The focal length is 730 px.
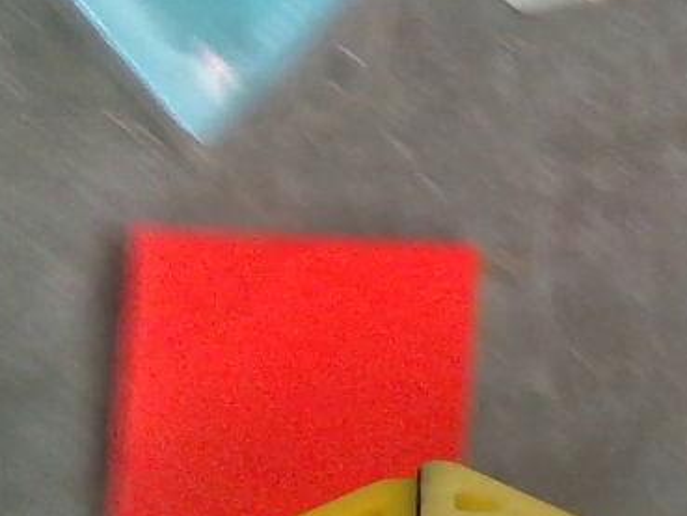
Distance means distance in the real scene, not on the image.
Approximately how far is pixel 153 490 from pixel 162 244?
0.04m

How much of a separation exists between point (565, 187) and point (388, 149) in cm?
7.9

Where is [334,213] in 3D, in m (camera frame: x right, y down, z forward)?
(-0.002, -0.010, 0.169)

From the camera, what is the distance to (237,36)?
0.479ft

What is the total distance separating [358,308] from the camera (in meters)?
0.16

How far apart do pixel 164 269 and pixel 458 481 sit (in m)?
0.07

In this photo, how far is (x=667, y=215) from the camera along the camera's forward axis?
0.28 meters

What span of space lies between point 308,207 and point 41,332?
6.0 cm

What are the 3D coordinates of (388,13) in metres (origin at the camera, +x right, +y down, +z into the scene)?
(0.011, -0.059, 0.176)

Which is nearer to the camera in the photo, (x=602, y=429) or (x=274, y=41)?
(x=274, y=41)

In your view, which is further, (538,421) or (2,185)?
(538,421)

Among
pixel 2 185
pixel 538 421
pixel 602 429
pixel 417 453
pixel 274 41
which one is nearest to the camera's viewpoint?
pixel 2 185

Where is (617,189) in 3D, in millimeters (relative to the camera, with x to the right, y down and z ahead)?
(98, -25, 252)

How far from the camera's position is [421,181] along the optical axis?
0.613ft

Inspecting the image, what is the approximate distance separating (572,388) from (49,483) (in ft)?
0.54

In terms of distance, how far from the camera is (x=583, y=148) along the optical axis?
0.776ft

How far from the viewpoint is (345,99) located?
0.17 m

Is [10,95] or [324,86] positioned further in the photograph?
[324,86]

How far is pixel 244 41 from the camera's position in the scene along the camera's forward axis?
148 millimetres

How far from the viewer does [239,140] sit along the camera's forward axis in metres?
0.15

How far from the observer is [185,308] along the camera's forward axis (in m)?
0.14

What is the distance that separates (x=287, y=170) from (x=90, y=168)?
0.138 ft

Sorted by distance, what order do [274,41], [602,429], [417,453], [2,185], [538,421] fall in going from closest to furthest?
[2,185]
[274,41]
[417,453]
[538,421]
[602,429]
